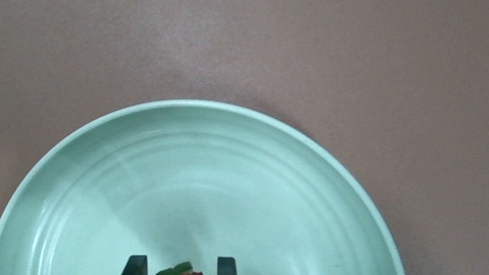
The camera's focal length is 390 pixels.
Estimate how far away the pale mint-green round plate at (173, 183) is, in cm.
18.1
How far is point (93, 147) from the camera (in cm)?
19.3
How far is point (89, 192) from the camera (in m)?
0.200
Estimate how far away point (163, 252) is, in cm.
20.0
